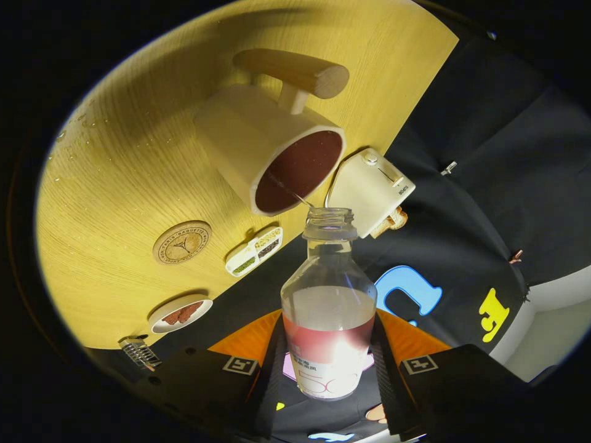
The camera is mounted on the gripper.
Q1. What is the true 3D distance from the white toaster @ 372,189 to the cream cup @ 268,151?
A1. 37.0cm

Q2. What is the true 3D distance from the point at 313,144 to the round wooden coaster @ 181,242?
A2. 21.4cm

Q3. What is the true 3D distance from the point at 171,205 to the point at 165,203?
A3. 1.0cm

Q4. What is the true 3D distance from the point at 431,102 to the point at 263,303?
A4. 123.8cm

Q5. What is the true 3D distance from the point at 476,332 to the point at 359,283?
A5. 118.3cm

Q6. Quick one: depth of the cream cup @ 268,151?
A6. 8.4cm

